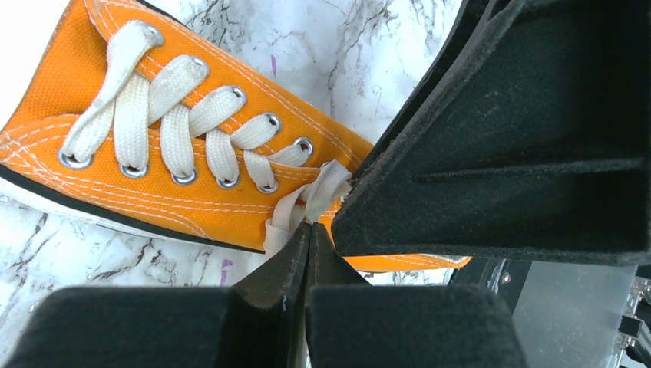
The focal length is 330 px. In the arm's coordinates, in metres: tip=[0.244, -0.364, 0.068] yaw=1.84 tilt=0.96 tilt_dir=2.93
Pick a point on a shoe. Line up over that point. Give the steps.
Shoe: pixel (161, 147)
Spot straight below the gripper: (312, 229)
Gap right in the picture ≈ -0.060 m
Gap up in the picture ≈ 0.035 m
Picture right, in the arm's axes = (cos(yaw), sin(yaw)) = (cos(1.84), sin(1.84)) = (-0.266, 0.964)
Picture up, in the arm's axes = (-sin(yaw), cos(yaw)) = (-0.964, -0.266)
Move = gap right × picture right + gap up × picture up = -0.060 × (-0.266, 0.964) + 0.035 × (-0.964, -0.266) = (-0.018, -0.067) m
New position = tip + move = (0.244, -0.364) + (-0.018, -0.067) = (0.226, -0.431) m
Length of the move = √((-0.018)² + (-0.067)²) = 0.069 m
Already lined up (within 0.02 m)? 0.069 ≥ 0.02, so no
